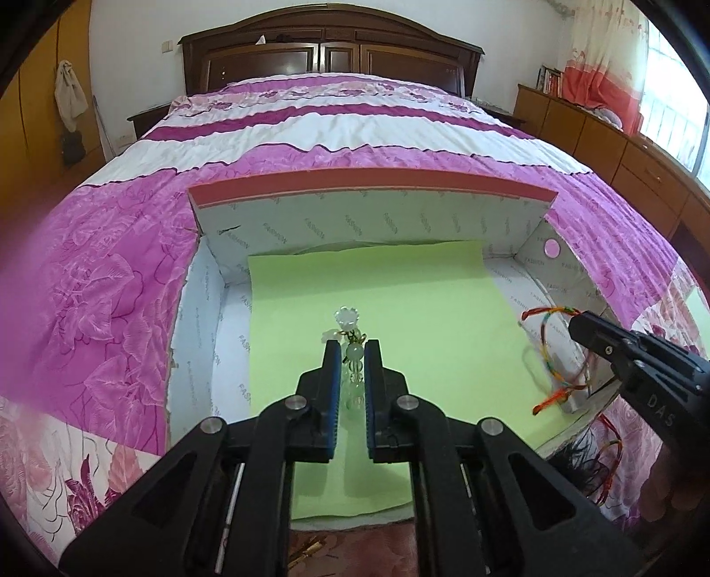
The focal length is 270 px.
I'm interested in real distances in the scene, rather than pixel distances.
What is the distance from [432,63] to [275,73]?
101.6cm

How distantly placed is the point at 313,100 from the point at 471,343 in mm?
941

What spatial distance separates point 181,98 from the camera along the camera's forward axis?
36.68 inches

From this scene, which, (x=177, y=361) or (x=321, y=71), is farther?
(x=321, y=71)

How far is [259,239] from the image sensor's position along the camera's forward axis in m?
0.17

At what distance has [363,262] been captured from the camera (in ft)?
0.65

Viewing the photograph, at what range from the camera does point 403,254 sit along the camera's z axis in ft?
0.66

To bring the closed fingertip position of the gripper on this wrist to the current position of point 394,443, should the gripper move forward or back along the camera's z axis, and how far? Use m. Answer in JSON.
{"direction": "back", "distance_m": 0.064}

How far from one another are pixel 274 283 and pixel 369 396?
0.13m

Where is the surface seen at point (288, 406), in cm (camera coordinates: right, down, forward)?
(-1.9, 3.7, 7.5)

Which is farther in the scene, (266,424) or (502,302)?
(502,302)

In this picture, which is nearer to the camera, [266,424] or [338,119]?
[266,424]

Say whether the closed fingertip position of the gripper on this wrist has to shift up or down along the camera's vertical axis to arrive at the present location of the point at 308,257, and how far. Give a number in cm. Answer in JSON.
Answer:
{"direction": "up", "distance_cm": 5.3}

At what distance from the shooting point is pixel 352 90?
0.94 m

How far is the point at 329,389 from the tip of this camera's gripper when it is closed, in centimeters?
4.5

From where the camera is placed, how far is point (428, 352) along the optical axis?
16.5 cm

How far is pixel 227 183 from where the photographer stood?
0.13 m

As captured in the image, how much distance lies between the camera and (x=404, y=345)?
0.17 m

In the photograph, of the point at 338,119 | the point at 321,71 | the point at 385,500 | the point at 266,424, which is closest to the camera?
the point at 266,424

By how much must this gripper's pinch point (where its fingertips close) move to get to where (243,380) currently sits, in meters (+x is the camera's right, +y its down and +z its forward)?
(-0.063, 0.022, 0.015)

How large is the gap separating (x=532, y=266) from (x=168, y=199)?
41.5cm

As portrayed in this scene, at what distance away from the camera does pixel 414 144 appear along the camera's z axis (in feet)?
1.49

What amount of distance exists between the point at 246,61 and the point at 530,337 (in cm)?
185.3

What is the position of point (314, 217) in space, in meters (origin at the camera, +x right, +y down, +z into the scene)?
(-0.022, -0.041, 0.167)

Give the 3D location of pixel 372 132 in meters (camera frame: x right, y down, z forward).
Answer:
(0.043, -0.307, 0.494)

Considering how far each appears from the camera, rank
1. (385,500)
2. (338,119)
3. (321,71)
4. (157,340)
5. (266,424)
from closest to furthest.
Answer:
1. (266,424)
2. (385,500)
3. (157,340)
4. (338,119)
5. (321,71)

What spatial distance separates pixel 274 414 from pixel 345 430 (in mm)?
74
